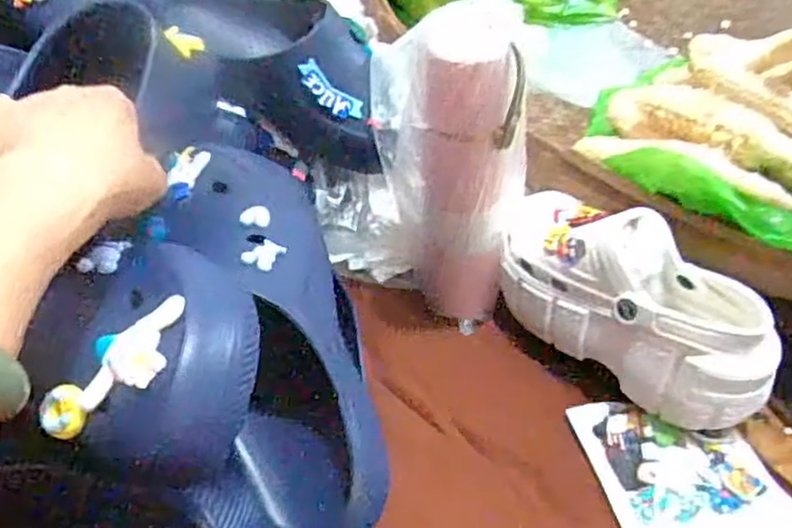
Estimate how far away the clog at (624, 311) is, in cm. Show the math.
Edge pixels: (514, 219), (771, 393)
Actual span ≈ 23.7 cm
Apparent span = √((771 - 514)² + (393 - 219)²) = 310 px
Focal length ≈ 700 px
Distance = focal length · actual span / apparent span = 700 · 23.7 / 310 = 53.5 cm
